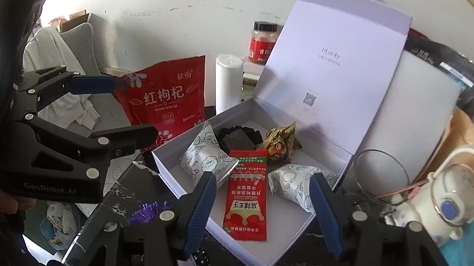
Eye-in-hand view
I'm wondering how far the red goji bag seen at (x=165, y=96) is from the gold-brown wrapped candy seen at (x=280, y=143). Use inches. 7.7 in
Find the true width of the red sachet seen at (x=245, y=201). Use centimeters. 5.6 cm
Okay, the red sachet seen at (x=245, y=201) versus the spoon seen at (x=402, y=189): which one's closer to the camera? the spoon
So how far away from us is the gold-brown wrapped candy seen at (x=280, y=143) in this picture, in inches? 11.9 in
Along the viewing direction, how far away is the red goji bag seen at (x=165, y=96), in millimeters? 293 mm
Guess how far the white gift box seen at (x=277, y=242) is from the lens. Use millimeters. 238 mm
